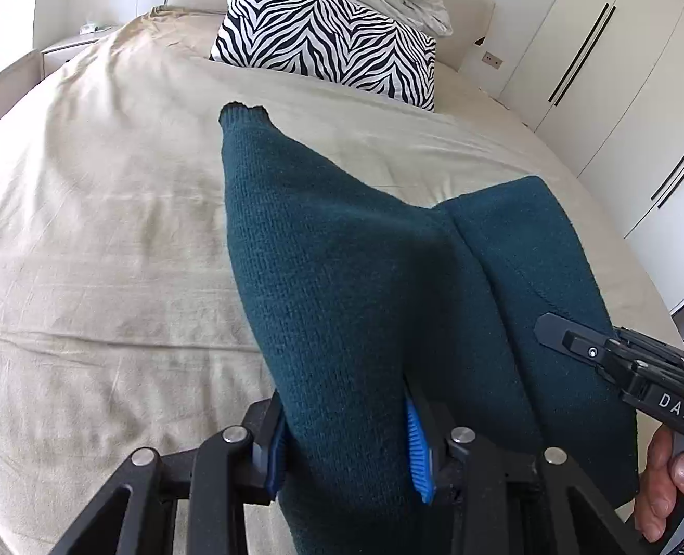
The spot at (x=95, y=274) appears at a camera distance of 0.20m.
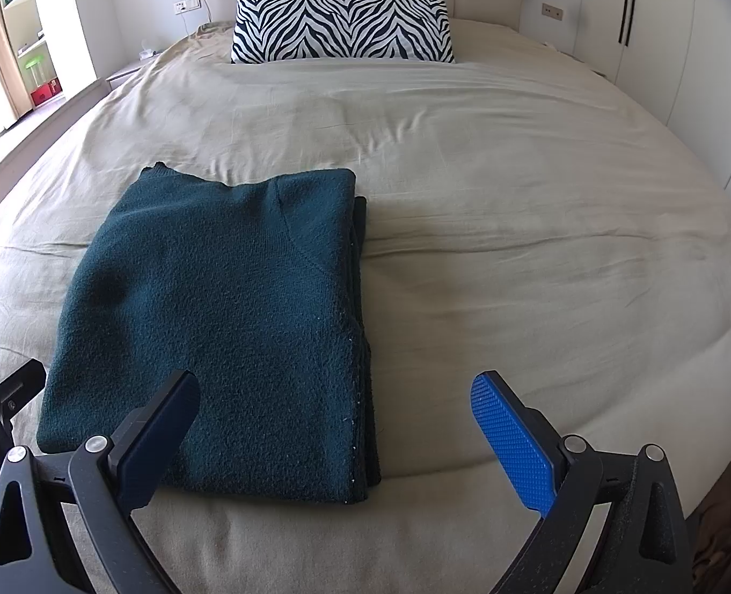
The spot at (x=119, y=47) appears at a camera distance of 1.23m.
